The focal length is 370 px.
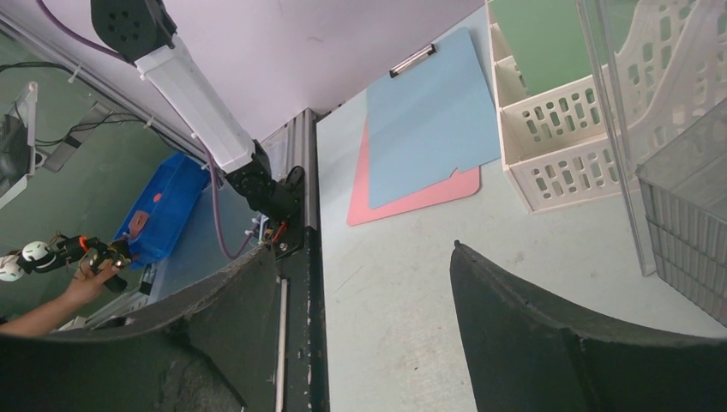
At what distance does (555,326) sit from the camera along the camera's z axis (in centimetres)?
6.8

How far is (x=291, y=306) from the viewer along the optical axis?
56.2cm

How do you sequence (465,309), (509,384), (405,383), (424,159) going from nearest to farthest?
(509,384) → (465,309) → (405,383) → (424,159)

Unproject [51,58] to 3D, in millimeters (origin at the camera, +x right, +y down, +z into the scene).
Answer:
(-621, -290, 722)

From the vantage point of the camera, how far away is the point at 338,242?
577 mm

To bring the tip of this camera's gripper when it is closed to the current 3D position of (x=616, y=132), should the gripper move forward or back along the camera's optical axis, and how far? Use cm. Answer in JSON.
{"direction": "forward", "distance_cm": 4.4}

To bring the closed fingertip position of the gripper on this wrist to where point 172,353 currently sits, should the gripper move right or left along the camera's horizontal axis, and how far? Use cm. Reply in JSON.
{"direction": "left", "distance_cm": 3.4}

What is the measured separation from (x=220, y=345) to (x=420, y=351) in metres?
0.35

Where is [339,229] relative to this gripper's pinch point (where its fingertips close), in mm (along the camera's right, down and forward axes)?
(-42, 20, 442)

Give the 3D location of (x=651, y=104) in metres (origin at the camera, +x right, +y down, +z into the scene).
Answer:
(0.142, -0.051, 0.182)

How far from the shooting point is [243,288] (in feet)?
0.35

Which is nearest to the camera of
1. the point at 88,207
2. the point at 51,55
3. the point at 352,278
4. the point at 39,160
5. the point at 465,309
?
the point at 465,309

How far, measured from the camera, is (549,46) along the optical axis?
0.38 m

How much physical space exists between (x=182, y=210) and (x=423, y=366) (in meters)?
0.78

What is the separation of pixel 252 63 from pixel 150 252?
0.50 meters

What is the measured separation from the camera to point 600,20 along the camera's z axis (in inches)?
5.70

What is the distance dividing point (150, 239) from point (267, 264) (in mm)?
872

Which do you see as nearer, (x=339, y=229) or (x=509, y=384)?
(x=509, y=384)

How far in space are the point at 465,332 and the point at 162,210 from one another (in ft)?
3.09

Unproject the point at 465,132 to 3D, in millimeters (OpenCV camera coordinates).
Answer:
(143, -106, 533)

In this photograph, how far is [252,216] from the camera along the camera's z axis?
2.528 feet

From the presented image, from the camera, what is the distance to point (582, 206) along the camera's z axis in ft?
1.25

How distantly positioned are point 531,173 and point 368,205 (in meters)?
0.27

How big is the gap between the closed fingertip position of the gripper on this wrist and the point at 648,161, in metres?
0.18

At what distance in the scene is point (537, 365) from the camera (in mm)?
73

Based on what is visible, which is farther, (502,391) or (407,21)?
(407,21)

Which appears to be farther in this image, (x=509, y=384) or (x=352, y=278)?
(x=352, y=278)
